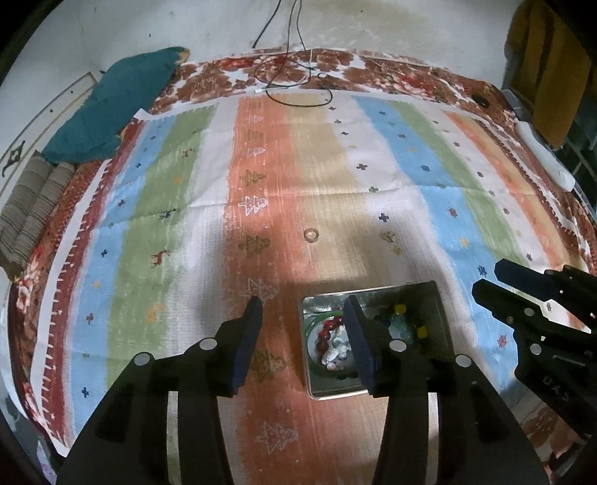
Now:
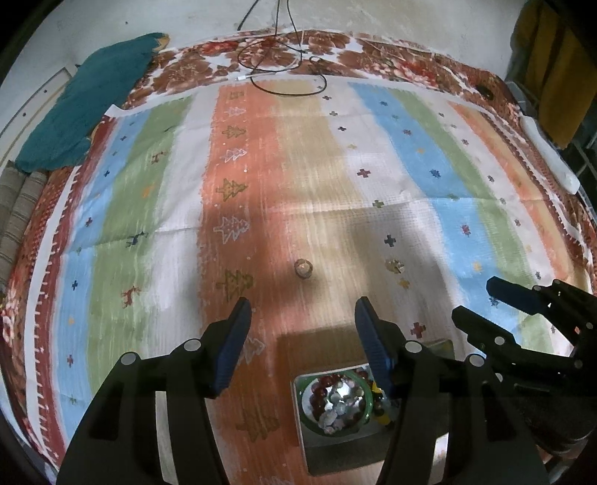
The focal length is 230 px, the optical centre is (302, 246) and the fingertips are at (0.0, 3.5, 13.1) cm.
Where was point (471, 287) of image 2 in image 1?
[458, 257]
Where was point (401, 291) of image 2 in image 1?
[394, 255]
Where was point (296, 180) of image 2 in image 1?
[306, 171]
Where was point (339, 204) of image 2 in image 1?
[341, 189]
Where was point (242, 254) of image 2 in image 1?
[261, 224]
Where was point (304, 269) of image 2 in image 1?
[311, 236]
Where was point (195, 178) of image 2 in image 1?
[222, 168]
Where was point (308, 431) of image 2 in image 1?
[312, 369]
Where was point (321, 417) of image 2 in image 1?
[325, 354]
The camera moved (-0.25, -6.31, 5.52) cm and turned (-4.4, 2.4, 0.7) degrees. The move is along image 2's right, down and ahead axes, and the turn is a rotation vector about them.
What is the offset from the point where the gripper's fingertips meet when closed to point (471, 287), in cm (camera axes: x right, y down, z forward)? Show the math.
Same point in image 1: (458, 257)
Lens distortion: too large to triangulate
Estimated depth ≈ 24.7 cm
Right of the camera ≈ 22.9 cm
Down from the camera ≈ 5.5 cm
Offset = (right, down, depth) - fingertips = (22.9, 5.5, 24.7) - (0.0, 3.5, 13.1) = (22.9, 2.0, 11.6) cm
Between the fingers? no
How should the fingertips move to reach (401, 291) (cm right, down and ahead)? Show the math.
Same point in image 1: (394, 255)
Lens distortion: small
With the camera's turn undone = (394, 255) rotated by (4.4, -2.4, -0.7) degrees = (383, 236)
Shift in y = 236 - 291 = -55 px
Pixels from centre = 236 - 246 = -10 px
Depth = (focal length * move down - pixels from centre * move ahead) / shift = (230 * (-6.31) - (-10) * 5.52) / (-55) = (-1451.3 - (-55.2)) / (-55) = -1396.1 / (-55) = 25.4 cm
Right of the camera ≈ 11.8 cm
Down from the camera ≈ 5.4 cm
Offset = (right, down, depth) - fingertips = (11.8, 5.4, 25.4) - (0.0, 3.5, 13.1) = (11.8, 1.9, 12.3) cm
Between the fingers? no
